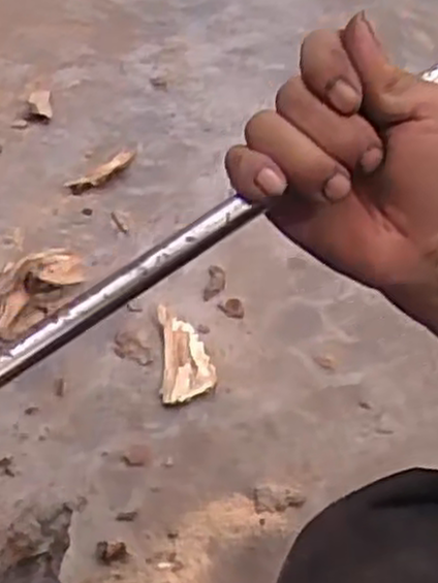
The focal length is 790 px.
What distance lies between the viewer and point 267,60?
1474 mm

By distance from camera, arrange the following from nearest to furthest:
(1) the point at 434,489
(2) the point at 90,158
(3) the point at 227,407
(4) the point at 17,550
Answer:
(1) the point at 434,489 → (4) the point at 17,550 → (3) the point at 227,407 → (2) the point at 90,158

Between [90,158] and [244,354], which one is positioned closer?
[244,354]

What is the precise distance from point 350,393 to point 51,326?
0.65 metres

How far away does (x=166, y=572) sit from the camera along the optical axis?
787 millimetres

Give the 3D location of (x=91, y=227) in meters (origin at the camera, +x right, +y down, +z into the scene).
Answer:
(-0.184, -0.091, 1.143)

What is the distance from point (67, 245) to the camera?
3.689 ft

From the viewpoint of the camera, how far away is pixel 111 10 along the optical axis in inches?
64.08

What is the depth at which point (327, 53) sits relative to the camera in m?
0.37

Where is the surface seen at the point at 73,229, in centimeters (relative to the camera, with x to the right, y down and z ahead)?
(-21.0, -8.9, 114.5)

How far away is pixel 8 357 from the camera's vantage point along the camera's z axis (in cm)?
33.3

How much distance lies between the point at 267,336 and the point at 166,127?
48.1cm

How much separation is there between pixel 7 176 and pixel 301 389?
1.926ft

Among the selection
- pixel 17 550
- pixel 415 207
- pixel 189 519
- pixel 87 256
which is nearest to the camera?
pixel 415 207

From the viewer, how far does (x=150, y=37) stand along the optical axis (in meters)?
1.54

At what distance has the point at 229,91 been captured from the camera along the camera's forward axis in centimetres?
141.7

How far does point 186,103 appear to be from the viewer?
1372 millimetres

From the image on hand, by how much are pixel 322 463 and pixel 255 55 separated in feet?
2.83

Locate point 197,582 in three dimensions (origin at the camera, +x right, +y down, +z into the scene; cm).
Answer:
(-2.1, 29.6, 78.3)

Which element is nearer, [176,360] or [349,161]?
[349,161]

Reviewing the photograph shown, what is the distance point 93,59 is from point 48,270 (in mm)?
594

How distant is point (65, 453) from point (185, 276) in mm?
308
